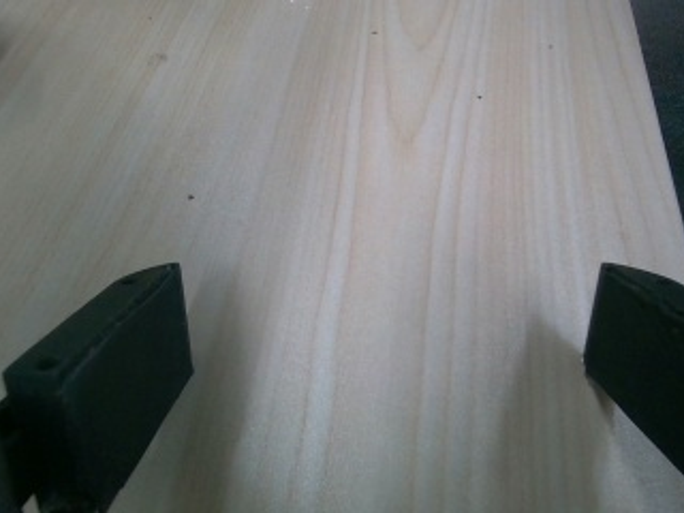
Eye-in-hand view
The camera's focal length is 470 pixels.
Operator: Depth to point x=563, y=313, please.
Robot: 4.2 inches
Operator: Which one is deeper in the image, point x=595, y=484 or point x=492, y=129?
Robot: point x=492, y=129
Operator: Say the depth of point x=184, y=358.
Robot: 3.8 inches
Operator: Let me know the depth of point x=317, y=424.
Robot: 3.7 inches
